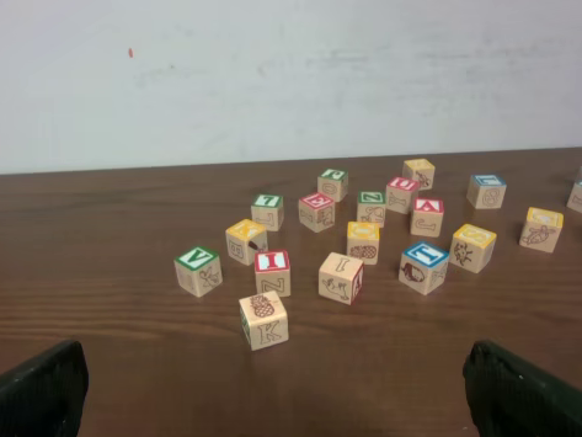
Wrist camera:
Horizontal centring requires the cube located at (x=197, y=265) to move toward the right.
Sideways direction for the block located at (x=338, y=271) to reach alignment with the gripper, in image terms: left.
